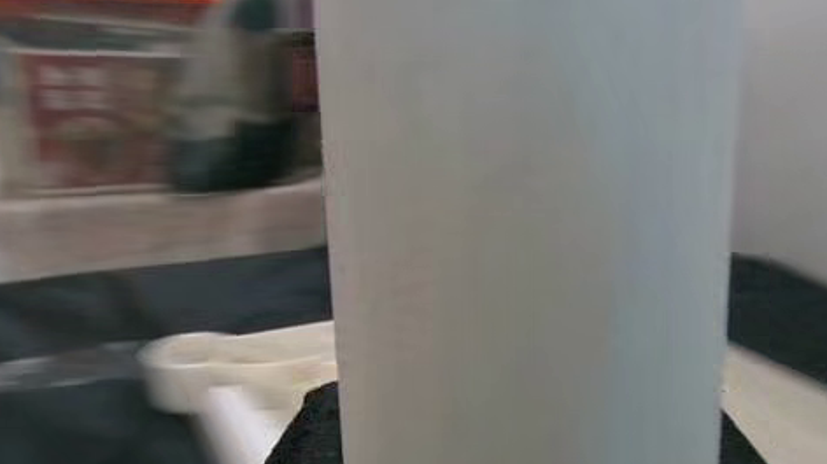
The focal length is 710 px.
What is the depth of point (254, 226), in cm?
102.6
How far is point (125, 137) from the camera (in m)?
0.936
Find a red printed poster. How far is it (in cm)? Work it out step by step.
Position in the image: (95, 104)
Opposite edges: (98, 51), (98, 188)
Apparent size = 188 - 51 = 137 px
Physical size: about 17.3 cm
Distance = focal length * physical size / apparent size = 710 * 17.3 / 137 = 89.7 cm
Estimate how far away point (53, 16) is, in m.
0.861
